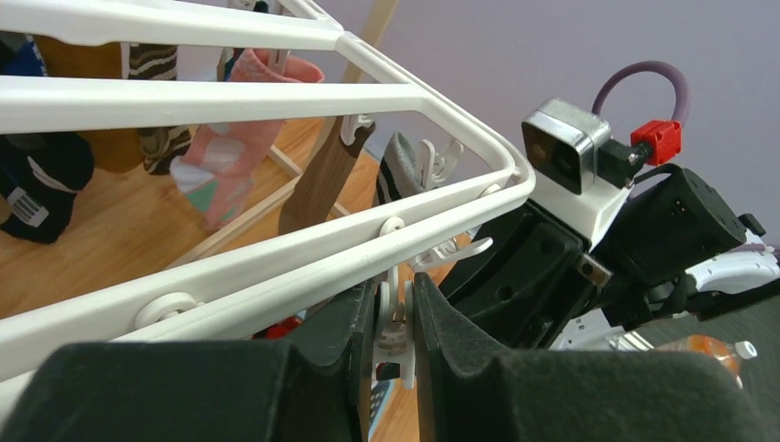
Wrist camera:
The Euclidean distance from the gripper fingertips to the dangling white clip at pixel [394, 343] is 2.5 centimeters.
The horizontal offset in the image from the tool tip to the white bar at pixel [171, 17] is 11.4 centimeters to the left.
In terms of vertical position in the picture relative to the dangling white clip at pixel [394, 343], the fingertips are further up.
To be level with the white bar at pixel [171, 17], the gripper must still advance 12.1 centimeters.
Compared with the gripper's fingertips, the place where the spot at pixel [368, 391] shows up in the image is lower.
